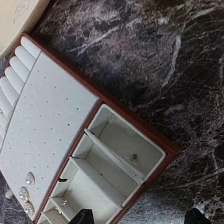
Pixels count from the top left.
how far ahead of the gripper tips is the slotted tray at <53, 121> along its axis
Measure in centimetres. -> ~6.1 centimetres
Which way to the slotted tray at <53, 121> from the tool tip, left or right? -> left
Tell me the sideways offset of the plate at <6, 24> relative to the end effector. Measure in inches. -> left by 9.0 inches
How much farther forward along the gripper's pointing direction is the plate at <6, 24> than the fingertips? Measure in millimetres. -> ~211 millimetres
